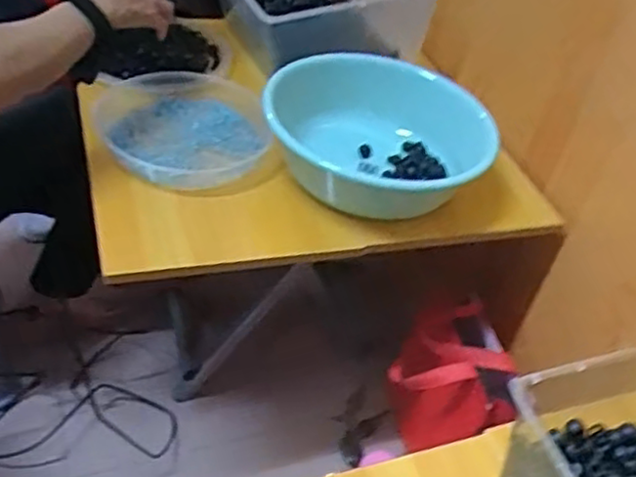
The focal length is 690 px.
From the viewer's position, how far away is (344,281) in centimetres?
119.9

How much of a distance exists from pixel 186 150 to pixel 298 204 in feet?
0.536

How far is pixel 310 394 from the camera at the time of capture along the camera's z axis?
1.211m

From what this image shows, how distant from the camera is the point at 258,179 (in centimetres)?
85.7

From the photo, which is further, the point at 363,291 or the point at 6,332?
the point at 363,291

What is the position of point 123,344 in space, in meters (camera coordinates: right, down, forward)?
(-0.336, 0.184, 1.206)

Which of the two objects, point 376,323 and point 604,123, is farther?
point 376,323

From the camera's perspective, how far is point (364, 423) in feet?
3.841

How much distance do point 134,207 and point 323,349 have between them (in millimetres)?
511

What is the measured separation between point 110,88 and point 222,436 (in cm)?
58.0

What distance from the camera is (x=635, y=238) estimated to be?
82.9 cm

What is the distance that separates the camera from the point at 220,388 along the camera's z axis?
4.119 ft

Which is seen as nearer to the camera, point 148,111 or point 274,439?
point 148,111

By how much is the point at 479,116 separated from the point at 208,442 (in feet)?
2.220

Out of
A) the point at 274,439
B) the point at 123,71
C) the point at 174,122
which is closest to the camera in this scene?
the point at 174,122

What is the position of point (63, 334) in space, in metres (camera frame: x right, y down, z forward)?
(-0.376, 0.142, 1.031)

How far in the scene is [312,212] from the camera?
86.7cm

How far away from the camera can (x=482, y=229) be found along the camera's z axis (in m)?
0.857

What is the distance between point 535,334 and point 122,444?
0.646 meters

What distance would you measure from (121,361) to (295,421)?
31.7 centimetres

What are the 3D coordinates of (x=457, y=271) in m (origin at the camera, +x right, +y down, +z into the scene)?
(0.235, 0.055, 1.144)

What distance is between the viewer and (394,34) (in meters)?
1.037

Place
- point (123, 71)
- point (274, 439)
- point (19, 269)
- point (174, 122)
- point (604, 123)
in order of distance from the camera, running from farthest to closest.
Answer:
point (19, 269) → point (274, 439) → point (123, 71) → point (174, 122) → point (604, 123)
